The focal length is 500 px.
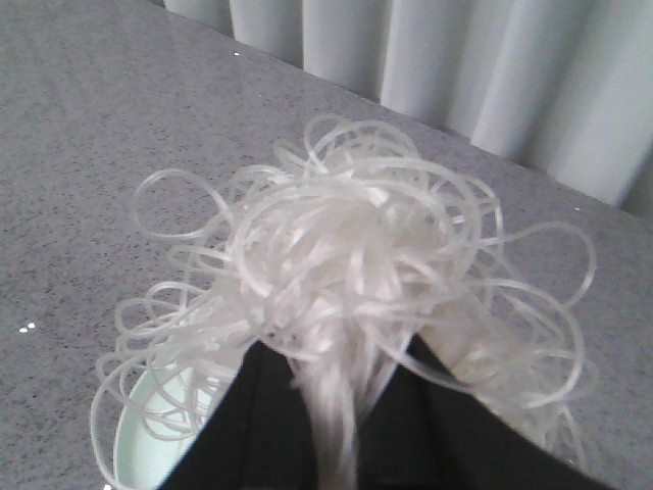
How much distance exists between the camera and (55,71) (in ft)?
2.26

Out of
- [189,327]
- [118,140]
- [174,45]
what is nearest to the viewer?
[189,327]

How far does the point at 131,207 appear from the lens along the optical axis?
0.53m

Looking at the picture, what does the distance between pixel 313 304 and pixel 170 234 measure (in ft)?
1.40

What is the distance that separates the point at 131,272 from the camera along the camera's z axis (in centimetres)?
47.4

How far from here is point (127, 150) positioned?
587 mm

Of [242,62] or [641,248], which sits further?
[242,62]

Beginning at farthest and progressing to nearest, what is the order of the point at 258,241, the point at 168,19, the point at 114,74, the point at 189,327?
1. the point at 168,19
2. the point at 114,74
3. the point at 189,327
4. the point at 258,241

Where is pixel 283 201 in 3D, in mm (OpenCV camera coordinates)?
(-10, -8, 127)

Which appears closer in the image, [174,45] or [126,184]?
[126,184]

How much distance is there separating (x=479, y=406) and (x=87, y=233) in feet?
1.62

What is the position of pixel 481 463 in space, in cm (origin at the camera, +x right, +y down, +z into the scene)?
(2.2, 3.2, 7.1)

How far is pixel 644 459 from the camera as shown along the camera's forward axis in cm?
37.1

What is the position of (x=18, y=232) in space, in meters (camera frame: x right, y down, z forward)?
(-0.302, -0.001, 0.503)

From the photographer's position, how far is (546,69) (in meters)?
0.52

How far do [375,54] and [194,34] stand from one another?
298mm

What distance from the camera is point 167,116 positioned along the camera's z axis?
631mm

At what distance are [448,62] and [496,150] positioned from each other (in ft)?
0.39

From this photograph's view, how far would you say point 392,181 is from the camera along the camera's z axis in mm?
124

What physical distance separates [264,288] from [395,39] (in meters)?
0.54

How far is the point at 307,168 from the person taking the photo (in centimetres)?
14.4

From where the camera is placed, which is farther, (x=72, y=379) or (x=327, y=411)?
(x=72, y=379)
